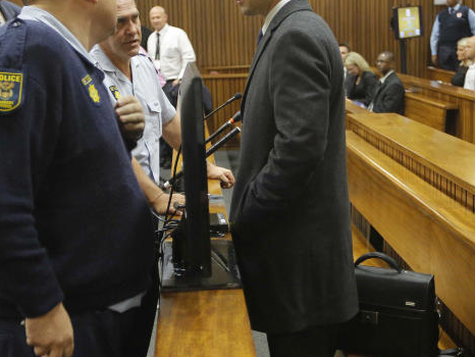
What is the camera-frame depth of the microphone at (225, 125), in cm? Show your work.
Edge pixels: (207, 141), (240, 113)
Physical size across the line of sight ≈ 11.9 cm
Size in the image = √((240 − 207)² + (141 − 113)²) = 43 px
Focal length ≈ 750 px
Depth = focal length × physical size ÷ size in the image = 750 × 11.9 ÷ 43 = 207.6 cm
